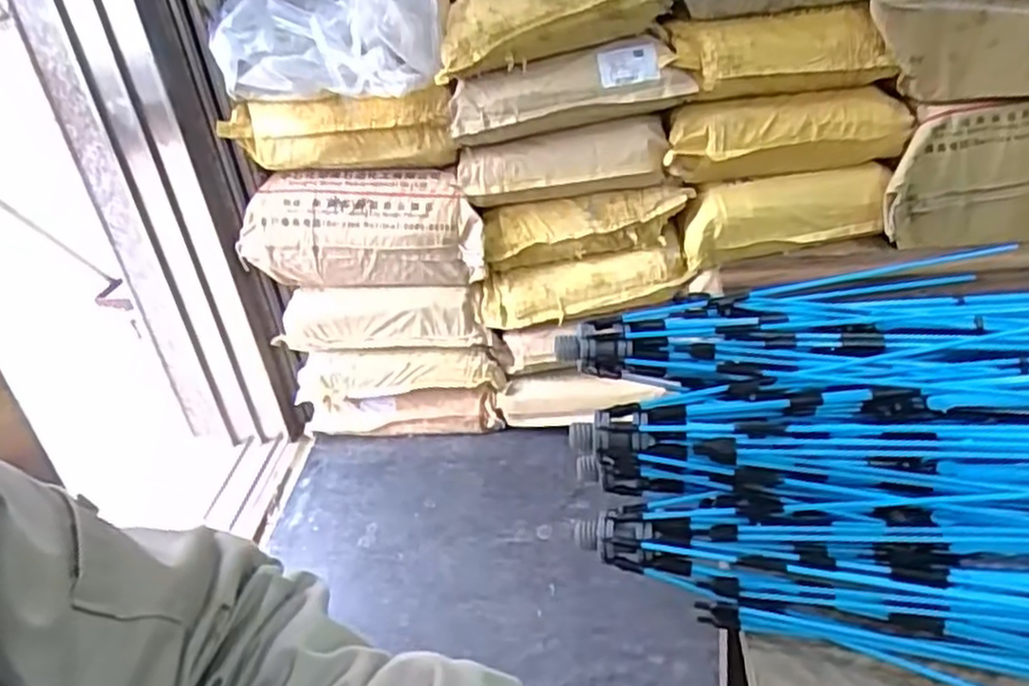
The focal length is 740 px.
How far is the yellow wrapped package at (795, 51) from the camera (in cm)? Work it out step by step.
Edge pixels: (674, 63), (883, 42)
Actual size ~ 38.2 cm
Apparent size = sqrt((883 - 674)**2 + (63 - 42)**2) = 210 px
Depth = focal length * actual size / apparent size = 740 * 38.2 / 210 = 134.6 cm
